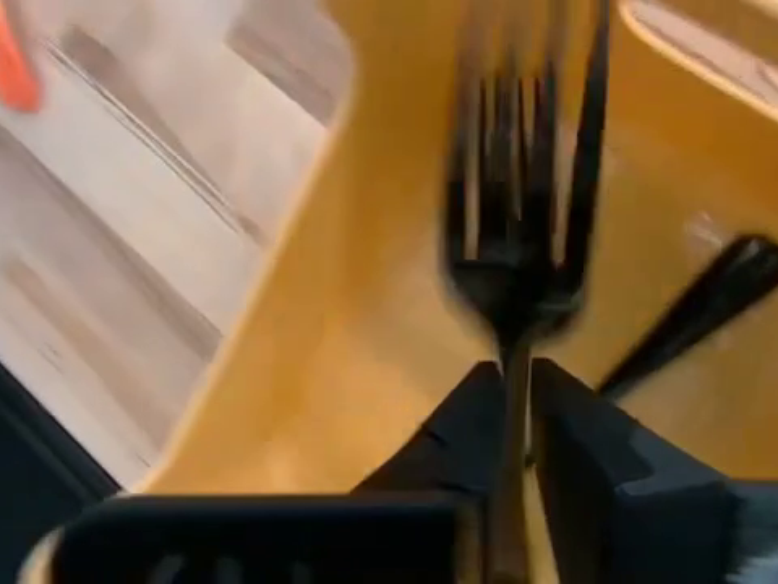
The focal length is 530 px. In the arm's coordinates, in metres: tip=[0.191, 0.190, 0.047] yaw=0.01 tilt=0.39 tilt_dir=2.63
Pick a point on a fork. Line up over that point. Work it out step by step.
Fork: pixel (521, 286)
Where the gripper would land: (553, 333)
Offset right in the image ≈ -0.007 m
Offset up in the image ≈ 0.015 m
Image right, in the arm's axes = (cos(yaw), sin(yaw)) = (cos(0.01), sin(0.01)) = (1.000, 0.010)
Image up, in the arm's axes = (-sin(yaw), cos(yaw)) = (-0.010, 1.000)
Move = offset right × image right + offset up × image up = -0.007 × (1.000, 0.010) + 0.015 × (-0.010, 1.000) = (-0.007, 0.015) m
Target = tip + move = (0.191, 0.190) + (-0.007, 0.015) = (0.184, 0.205) m
Length of the move = √((-0.007)² + 0.015²) = 0.017 m
Already lined up (within 0.02 m)? 0.017 < 0.02, so yes
